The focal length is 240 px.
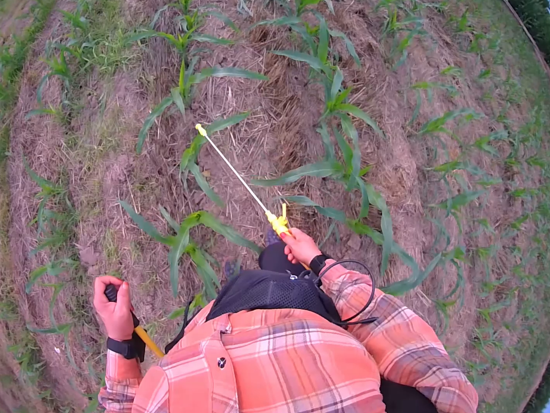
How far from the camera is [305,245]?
0.54m

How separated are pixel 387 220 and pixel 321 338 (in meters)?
0.66

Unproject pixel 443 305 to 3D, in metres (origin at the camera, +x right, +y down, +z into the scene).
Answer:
(1.093, 0.627, 1.153)

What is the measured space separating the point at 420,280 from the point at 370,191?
494mm

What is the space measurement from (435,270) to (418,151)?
86.0cm

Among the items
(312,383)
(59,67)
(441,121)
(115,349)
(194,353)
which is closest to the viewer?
(312,383)

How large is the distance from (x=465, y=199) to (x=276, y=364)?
142.1 cm

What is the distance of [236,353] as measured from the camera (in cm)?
21.2

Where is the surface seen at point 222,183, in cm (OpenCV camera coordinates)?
(-26.5, -11.9, 118.4)

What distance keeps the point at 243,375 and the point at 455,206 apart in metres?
1.46

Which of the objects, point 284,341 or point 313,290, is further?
point 313,290

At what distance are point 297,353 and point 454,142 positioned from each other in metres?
2.15

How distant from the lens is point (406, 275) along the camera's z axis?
1288 millimetres

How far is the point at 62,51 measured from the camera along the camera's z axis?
0.65m

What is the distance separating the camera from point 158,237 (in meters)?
0.82

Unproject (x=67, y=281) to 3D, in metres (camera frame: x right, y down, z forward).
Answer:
(-1.145, 0.429, 0.906)

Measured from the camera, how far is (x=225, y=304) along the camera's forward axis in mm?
379

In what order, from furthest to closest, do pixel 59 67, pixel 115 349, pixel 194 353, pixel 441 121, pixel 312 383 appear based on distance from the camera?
1. pixel 441 121
2. pixel 59 67
3. pixel 115 349
4. pixel 194 353
5. pixel 312 383

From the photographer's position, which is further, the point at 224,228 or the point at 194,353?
the point at 224,228

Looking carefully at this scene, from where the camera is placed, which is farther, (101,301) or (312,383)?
(101,301)

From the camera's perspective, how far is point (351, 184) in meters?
0.87

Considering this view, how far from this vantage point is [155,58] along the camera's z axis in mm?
1036

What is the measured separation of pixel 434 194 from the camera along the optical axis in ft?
4.65
